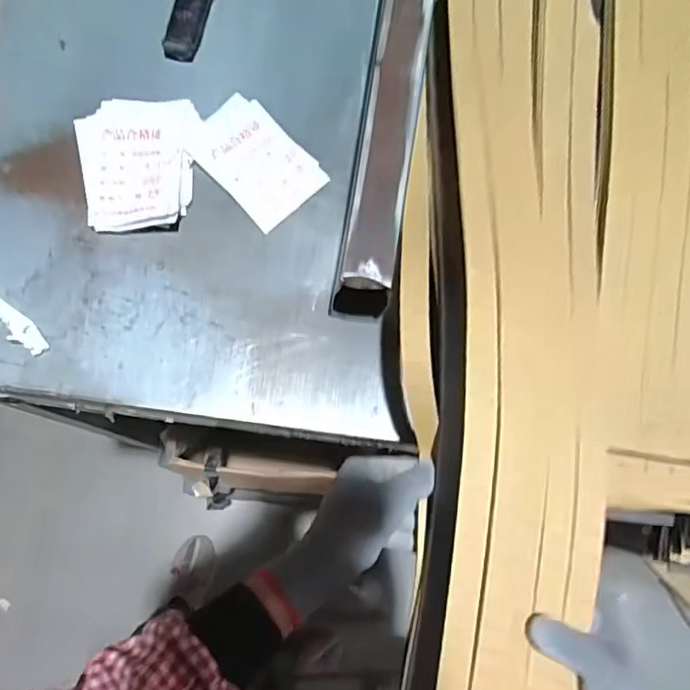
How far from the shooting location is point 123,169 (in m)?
0.52

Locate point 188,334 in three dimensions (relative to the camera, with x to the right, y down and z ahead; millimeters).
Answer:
(-140, -6, 493)

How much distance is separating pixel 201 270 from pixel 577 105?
0.32 meters

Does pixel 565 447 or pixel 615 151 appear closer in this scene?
pixel 565 447

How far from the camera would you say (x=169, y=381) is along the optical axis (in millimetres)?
478

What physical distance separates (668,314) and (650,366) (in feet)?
0.13

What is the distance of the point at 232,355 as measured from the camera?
1.608 feet

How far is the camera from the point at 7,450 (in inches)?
48.57

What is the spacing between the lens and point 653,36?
1.708ft

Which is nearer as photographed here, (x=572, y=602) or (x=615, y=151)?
(x=572, y=602)

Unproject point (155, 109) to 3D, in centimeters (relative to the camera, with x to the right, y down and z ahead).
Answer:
(-17.8, -21.0, 54.3)

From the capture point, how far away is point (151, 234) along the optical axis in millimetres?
511

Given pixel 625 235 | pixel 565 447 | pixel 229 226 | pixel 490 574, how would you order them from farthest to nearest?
pixel 229 226 > pixel 625 235 > pixel 565 447 > pixel 490 574

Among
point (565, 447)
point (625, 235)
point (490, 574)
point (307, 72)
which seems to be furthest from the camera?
point (307, 72)

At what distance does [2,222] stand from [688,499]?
23.94 inches

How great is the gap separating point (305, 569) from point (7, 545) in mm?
1374

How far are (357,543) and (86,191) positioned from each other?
39.3cm

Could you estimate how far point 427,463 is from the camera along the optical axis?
0.42 meters

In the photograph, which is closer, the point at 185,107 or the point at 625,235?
the point at 625,235

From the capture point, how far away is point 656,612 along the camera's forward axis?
1235mm

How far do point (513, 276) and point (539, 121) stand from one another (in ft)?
0.49

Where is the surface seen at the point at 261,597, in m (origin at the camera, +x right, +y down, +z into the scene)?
(-0.054, 0.165, 0.338)

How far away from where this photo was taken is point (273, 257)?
20.41 inches
